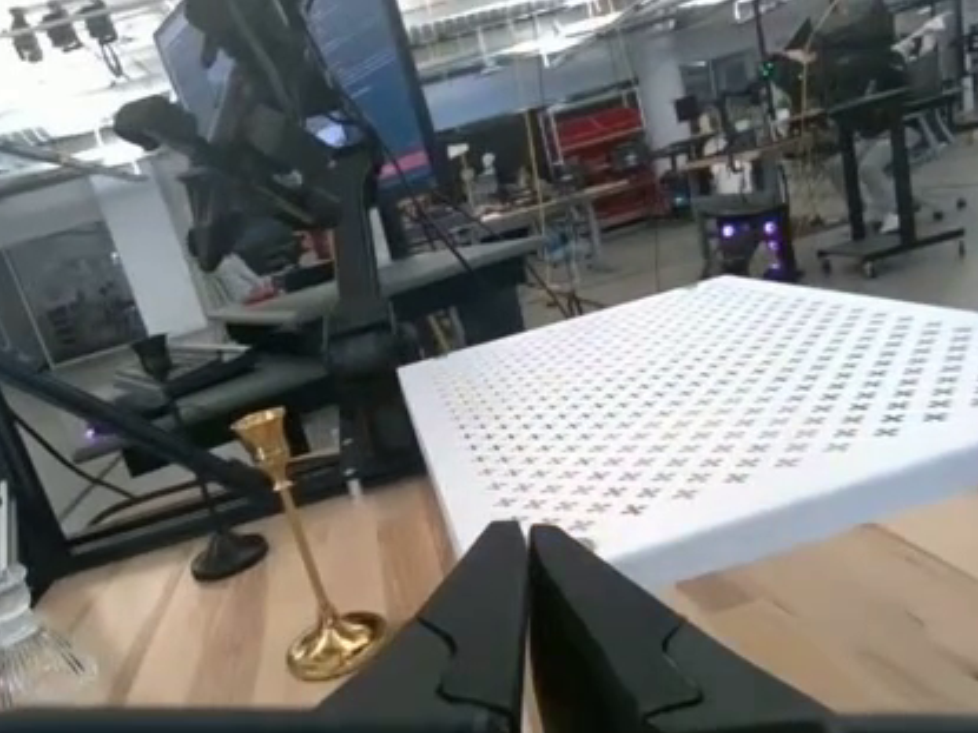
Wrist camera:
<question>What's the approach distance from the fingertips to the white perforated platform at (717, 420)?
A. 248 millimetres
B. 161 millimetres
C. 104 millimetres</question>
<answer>B</answer>
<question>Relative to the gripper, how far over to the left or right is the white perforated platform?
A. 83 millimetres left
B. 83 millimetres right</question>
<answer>B</answer>
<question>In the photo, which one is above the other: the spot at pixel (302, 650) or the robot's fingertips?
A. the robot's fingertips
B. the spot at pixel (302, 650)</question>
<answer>A</answer>
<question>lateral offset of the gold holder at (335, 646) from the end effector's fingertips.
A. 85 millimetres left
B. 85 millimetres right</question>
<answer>A</answer>
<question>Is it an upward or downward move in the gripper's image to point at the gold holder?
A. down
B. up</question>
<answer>A</answer>
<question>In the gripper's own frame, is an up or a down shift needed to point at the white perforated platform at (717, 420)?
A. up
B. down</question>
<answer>B</answer>
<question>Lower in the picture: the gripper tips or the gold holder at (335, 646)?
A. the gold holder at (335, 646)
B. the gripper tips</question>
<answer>A</answer>
